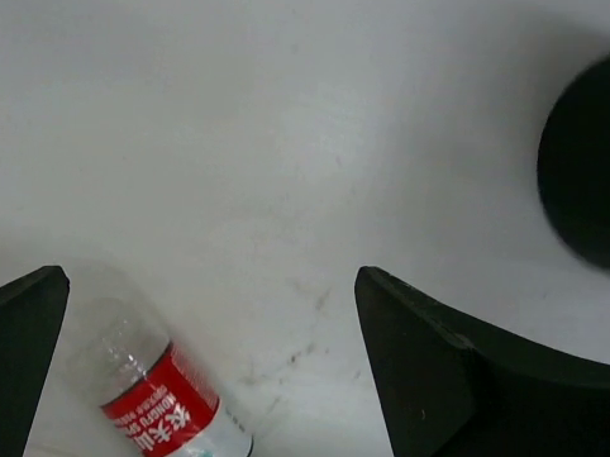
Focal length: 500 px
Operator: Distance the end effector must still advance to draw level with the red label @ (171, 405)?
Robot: 2.3 cm.
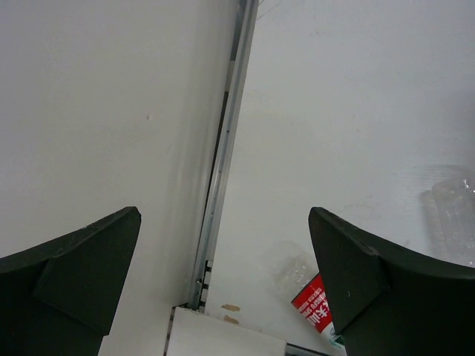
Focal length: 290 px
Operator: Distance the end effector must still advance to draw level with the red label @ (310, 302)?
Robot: 3.1 cm.
